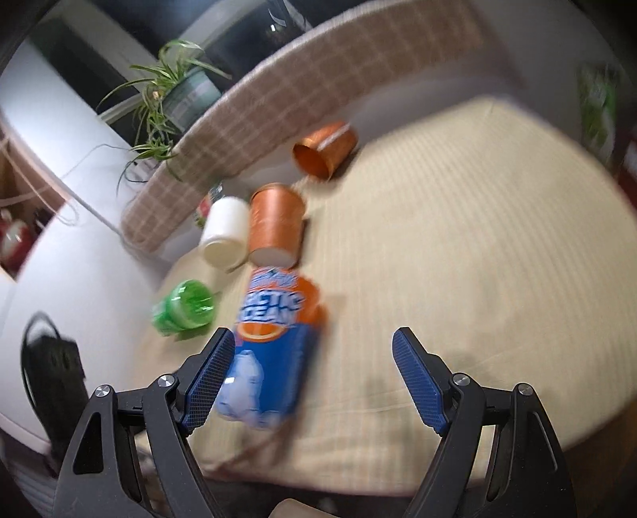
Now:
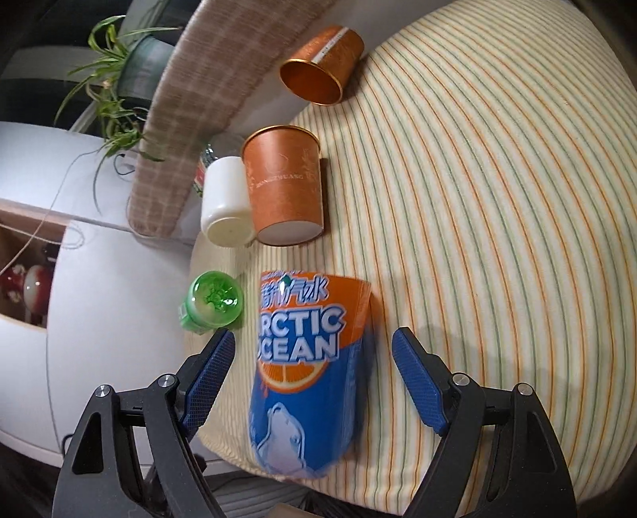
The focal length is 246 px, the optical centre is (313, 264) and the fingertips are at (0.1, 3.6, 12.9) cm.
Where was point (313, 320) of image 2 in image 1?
[284, 297]
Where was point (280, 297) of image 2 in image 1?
[266, 281]
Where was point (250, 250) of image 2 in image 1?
[231, 275]
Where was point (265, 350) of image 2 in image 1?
[246, 314]
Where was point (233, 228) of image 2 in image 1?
[224, 252]
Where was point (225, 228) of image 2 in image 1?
[217, 251]
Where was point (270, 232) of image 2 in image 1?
[260, 254]
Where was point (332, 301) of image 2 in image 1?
[299, 289]
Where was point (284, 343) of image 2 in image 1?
[262, 309]
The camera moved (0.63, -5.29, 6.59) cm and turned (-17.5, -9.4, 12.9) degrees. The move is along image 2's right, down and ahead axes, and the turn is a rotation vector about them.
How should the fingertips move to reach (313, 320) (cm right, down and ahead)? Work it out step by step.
In image 1: (284, 297)
Lens distortion: small
Corrected for the turn = (284, 297) rotated by (17.5, 9.4, -12.9) degrees = (324, 223)
Parallax in y = 223 - 320 = -97 px
Pixels from centre = 223 - 264 = -41 px
Depth = (focal length × move down - pixels from centre × move ahead) / parallax = (246 × (-5.29) - (-41) × 6.59) / (-97) = (-1301.34 - (-270.19)) / (-97) = -1031.15 / (-97) = 10.6 cm
Right of the camera = (x - centre x) × depth / focal length = (313 - 313) × 10.6 / 246 = 0.0 cm
Down from the camera = (y - centre y) × depth / focal length = (320 - 264) × 10.6 / 246 = 2.4 cm
Offset = (right, down, depth) - fingertips = (0.0, 2.4, 10.6) - (0.1, 3.6, 12.9) = (-0.1, -1.2, -2.3) cm
Between the fingers? maybe
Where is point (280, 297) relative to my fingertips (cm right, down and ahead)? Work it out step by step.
In image 1: (266, 281)
Lens distortion: small
Corrected for the turn = (266, 281) rotated by (17.5, 9.4, -12.9) degrees = (303, 211)
Parallax in y = 211 - 297 = -86 px
Pixels from centre = 211 - 264 = -53 px
Depth = (focal length × move down - pixels from centre × move ahead) / parallax = (246 × (-5.29) - (-53) × 6.59) / (-86) = (-1301.34 - (-349.27)) / (-86) = -952.07 / (-86) = 11.1 cm
Right of the camera = (x - centre x) × depth / focal length = (280 - 313) × 11.1 / 246 = -1.5 cm
Down from the camera = (y - centre y) × depth / focal length = (297 - 264) × 11.1 / 246 = 1.5 cm
Offset = (right, down, depth) - fingertips = (-1.5, 1.5, 11.1) - (0.1, 3.6, 12.9) = (-1.6, -2.1, -1.8) cm
Between the fingers? no
